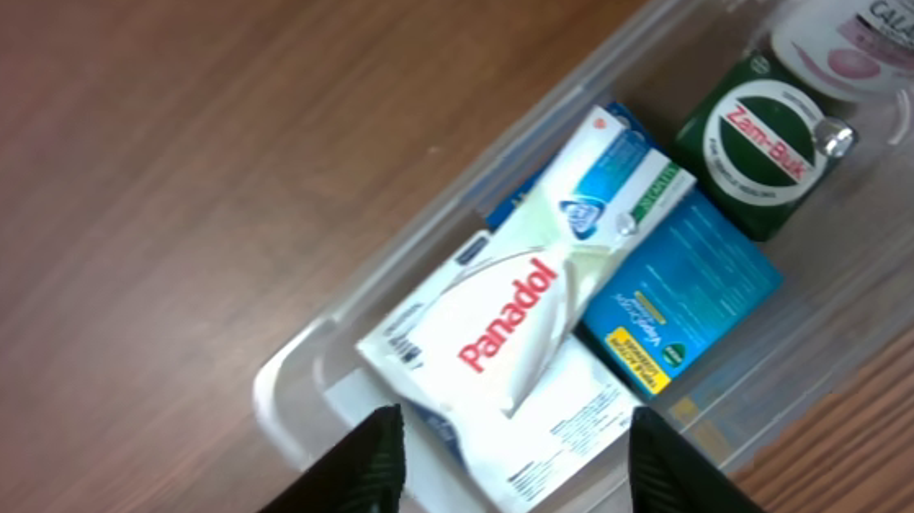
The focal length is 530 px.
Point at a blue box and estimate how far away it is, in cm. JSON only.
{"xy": [682, 303], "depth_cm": 23.1}
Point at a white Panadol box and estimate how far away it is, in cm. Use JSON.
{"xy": [504, 334], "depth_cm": 19.6}
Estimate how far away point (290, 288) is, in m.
0.28
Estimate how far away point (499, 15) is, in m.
0.27
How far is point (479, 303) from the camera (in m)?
0.20
